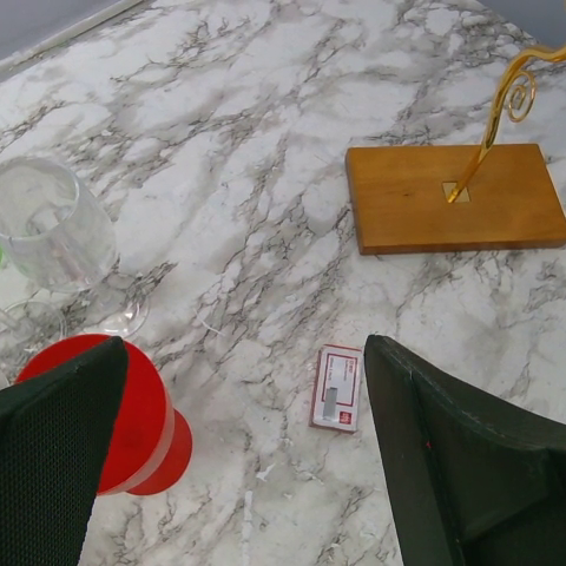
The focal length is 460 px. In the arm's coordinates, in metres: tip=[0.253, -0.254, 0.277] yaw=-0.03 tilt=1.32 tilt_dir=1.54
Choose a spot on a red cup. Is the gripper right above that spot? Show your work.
Red cup: at (143, 410)
Going straight down, the gripper lands at: (250, 447)
Gap right in the image: about -0.054 m
Gap up in the image: about -0.002 m
Image right, in the arm's axes = (cos(yaw), sin(yaw)) = (cos(-0.03), sin(-0.03)) = (1.000, -0.030)
Image up, in the arm's axes = (-sin(yaw), cos(yaw)) = (0.030, 1.000)
Move = gap right * image right + gap up * image up = -0.054 * (1.000, -0.030) + (-0.002) * (0.030, 1.000) = (-0.054, 0.000) m
Target = tip + move = (0.253, -0.254) + (-0.054, 0.000) = (0.199, -0.254) m
Distance to move = sqrt((-0.054)^2 + 0.000^2) = 0.054 m
Lined up (within 0.02 m)? 0.054 >= 0.02, so no
